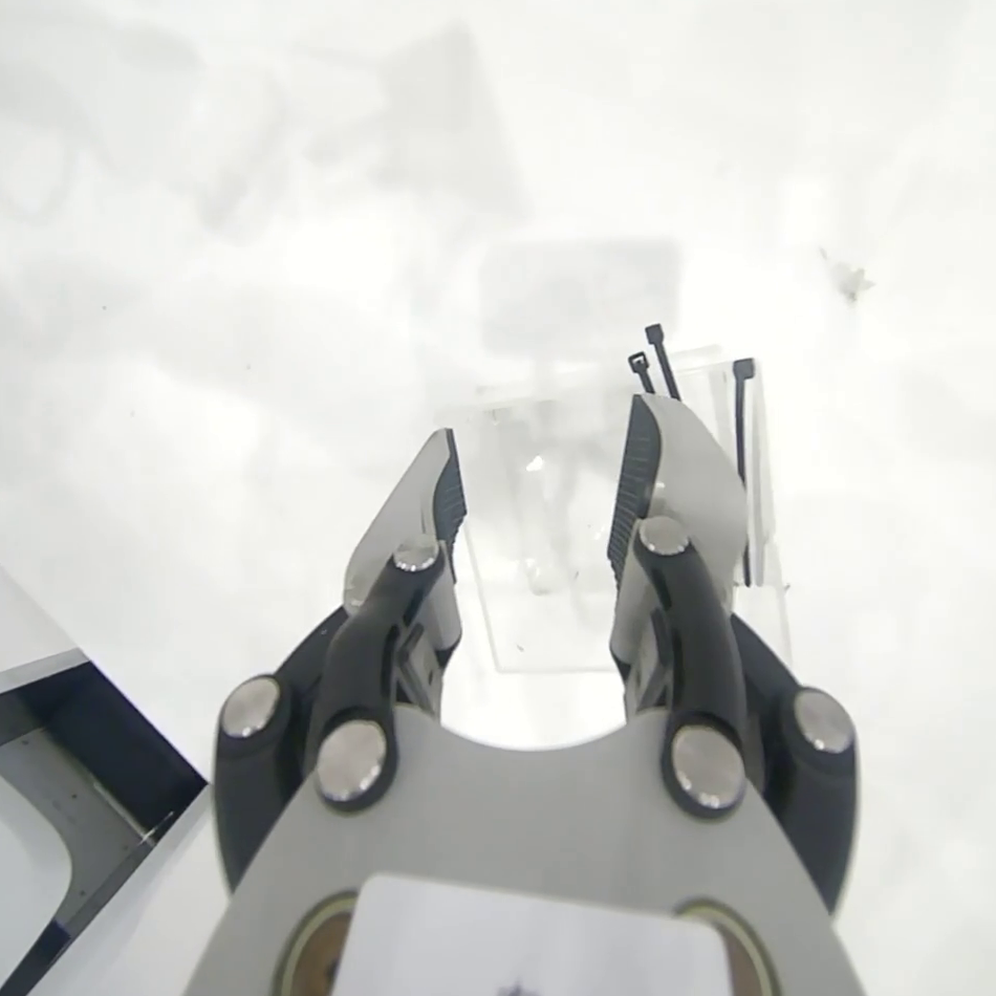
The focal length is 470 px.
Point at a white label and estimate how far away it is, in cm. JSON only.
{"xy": [535, 952], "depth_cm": 4.4}
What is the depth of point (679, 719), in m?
0.060
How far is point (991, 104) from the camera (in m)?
0.127
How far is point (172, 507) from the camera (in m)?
0.230
